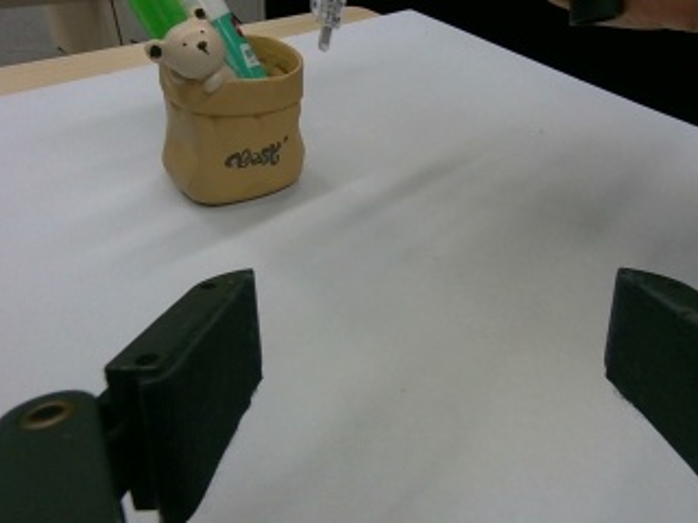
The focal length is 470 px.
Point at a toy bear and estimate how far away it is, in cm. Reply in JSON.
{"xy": [190, 49], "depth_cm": 21.8}
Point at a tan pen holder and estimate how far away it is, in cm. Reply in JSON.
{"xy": [234, 142], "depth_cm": 25.8}
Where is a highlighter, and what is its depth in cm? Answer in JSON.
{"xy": [245, 64], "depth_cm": 26.5}
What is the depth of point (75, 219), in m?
0.26
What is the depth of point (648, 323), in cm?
8.6
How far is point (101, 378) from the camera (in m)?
0.19
